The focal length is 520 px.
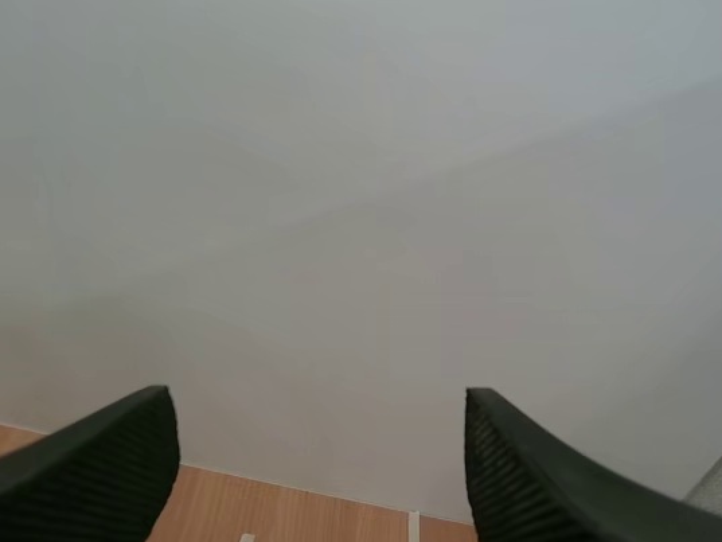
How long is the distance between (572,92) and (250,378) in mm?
343

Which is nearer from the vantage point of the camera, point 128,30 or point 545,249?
point 128,30

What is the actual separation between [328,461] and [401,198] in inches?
11.42

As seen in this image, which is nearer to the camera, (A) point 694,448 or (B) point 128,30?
(B) point 128,30

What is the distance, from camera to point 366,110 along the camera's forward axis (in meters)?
0.34

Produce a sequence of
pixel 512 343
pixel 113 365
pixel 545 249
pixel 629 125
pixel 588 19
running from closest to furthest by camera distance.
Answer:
pixel 588 19 → pixel 629 125 → pixel 545 249 → pixel 512 343 → pixel 113 365

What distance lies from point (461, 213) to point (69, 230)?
0.963ft

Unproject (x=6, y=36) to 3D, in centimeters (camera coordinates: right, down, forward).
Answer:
(-22.0, -14.5, 32.7)

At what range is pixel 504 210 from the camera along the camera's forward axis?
36.8cm

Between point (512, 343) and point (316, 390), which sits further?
point (316, 390)

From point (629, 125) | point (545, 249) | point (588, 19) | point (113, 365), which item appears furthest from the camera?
point (113, 365)

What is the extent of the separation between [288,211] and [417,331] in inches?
5.65

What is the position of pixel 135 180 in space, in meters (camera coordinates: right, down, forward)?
(-0.160, -0.064, 0.373)

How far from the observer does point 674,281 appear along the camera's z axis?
391mm

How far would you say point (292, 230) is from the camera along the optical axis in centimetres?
38.6

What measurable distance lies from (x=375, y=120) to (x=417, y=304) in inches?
5.87

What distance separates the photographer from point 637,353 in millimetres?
427

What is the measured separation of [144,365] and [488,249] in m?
0.31

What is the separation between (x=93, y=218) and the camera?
391 millimetres

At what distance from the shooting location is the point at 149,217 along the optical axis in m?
0.39

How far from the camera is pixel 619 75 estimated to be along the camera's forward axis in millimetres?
318

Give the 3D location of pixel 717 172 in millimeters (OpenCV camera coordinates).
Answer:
(245, -67, 345)

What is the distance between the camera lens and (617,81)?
32.0cm
